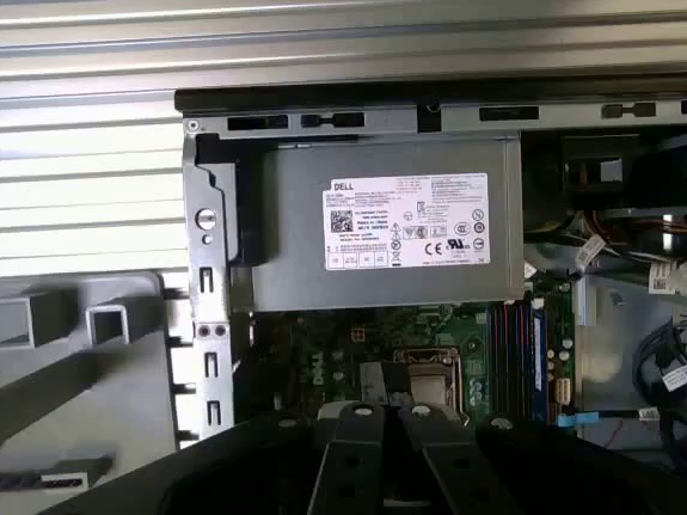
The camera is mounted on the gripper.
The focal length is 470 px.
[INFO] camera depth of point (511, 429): 11.2 centimetres
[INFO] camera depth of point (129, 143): 37.3 centimetres
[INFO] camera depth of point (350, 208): 22.2 centimetres
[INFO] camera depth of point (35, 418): 31.5 centimetres
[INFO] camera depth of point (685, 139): 23.7 centimetres
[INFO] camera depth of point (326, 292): 22.4 centimetres
